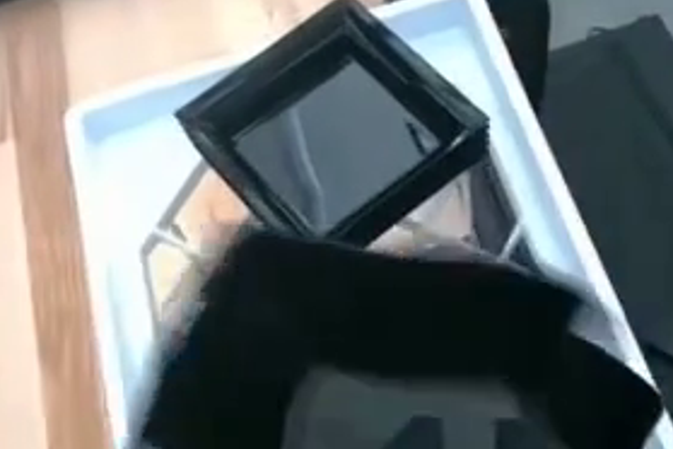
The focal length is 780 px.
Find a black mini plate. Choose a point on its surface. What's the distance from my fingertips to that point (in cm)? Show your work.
Where the fingertips would meet: at (471, 448), depth ≈ 10.9 cm
Black mini plate: at (336, 131), depth ≈ 22.3 cm
Forward = object depth - fingertip depth = 22.3 - 10.9 = 11.4 cm
Right of the fingertips ≈ -2.7 cm
Down from the fingertips ≈ -7.1 cm
Straight-line distance = sqrt(forward^2 + right^2 + down^2) = sqrt(11.4^2 + (-2.7)^2 + (-7.1)^2) = 13.7 cm
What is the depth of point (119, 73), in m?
0.458
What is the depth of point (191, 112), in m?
0.227
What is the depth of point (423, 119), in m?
0.222
